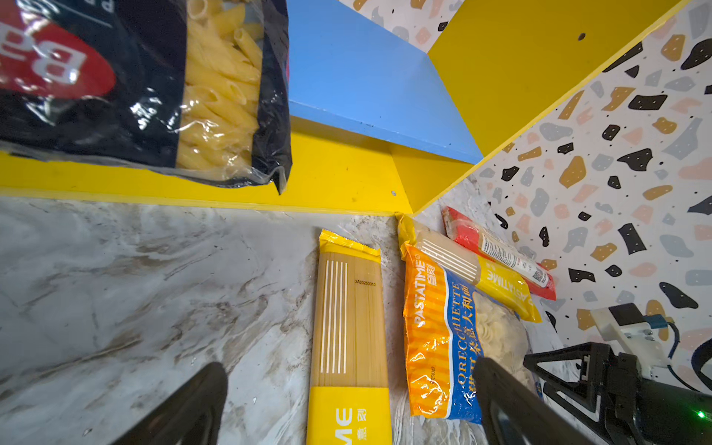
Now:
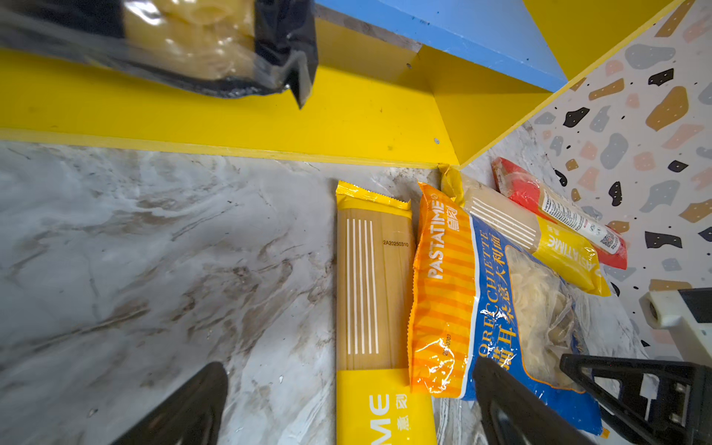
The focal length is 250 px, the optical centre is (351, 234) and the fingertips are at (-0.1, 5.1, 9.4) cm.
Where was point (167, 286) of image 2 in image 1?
[158, 319]
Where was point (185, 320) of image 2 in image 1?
[173, 349]
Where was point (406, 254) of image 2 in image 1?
[375, 293]
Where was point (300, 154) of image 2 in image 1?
[278, 205]
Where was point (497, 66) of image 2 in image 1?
[427, 149]
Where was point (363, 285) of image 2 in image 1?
[336, 316]
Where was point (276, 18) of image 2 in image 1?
[266, 143]
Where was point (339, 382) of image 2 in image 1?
[311, 396]
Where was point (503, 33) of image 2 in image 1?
[431, 126]
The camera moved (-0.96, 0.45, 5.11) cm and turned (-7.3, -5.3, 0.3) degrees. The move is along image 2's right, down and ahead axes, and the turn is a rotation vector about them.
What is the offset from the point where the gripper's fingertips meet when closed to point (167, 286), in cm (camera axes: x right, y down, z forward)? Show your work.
Same point in image 1: (158, 319)
Lens distortion: small
With the camera's turn undone = (158, 319) rotated by (7.3, 5.3, -0.3) degrees = (198, 282)
Shift in x = 198 − 167 = 31 px
Pixels from centre = 198 − 351 = -153 px
Depth = (focal length × move right − pixels from centre × move ahead) / shift = (250 × (-0.96) − (-153) × 5.11) / 31 = (-240 − (-781.83)) / 31 = 541.83 / 31 = 17.5 cm
Right of the camera ≈ -12.9 cm
Down from the camera ≈ 3.4 cm
From the fingertips = (right, down, depth) − fingertips = (-12.9, 3.4, 17.5) − (-0.1, 5.1, 9.4) = (-12.8, -1.7, 8.1) cm
Between the fingers? no
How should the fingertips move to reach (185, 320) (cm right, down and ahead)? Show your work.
Same point in image 1: (173, 349)
Lens distortion: small
With the camera's turn undone = (173, 349) rotated by (7.3, 5.3, -0.3) degrees = (213, 308)
Shift in x = 213 − 185 = 28 px
Pixels from centre = 213 − 351 = -138 px
Depth = (focal length × move right − pixels from centre × move ahead) / shift = (250 × (-0.96) − (-138) × 5.11) / 28 = (-240 − (-705.18)) / 28 = 465.18 / 28 = 16.6 cm
Right of the camera ≈ -11.0 cm
Down from the camera ≈ 5.3 cm
From the fingertips = (right, down, depth) − fingertips = (-11.0, 5.3, 16.6) − (-0.1, 5.1, 9.4) = (-10.9, 0.2, 7.2) cm
Between the fingers? no
